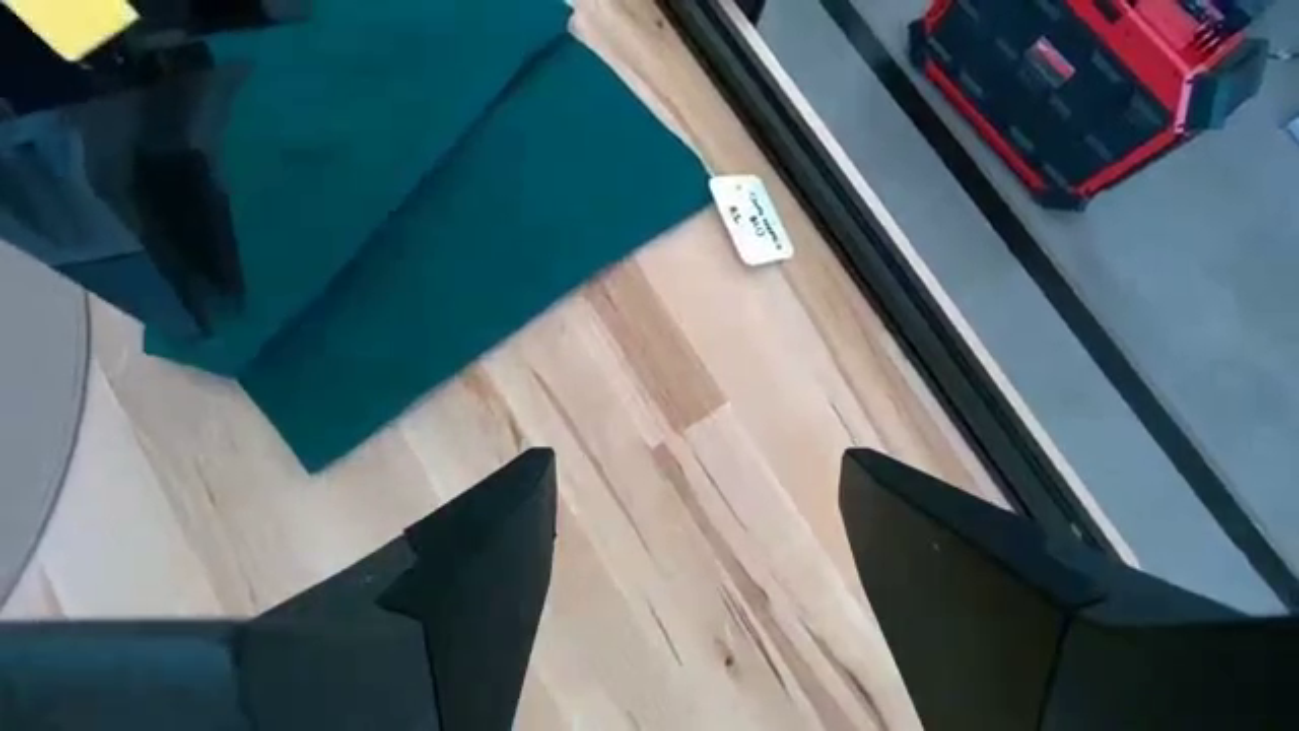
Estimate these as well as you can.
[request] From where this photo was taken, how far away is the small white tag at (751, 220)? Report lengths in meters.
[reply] 0.337 meters
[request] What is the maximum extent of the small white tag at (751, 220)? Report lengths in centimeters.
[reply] 5.2 centimeters
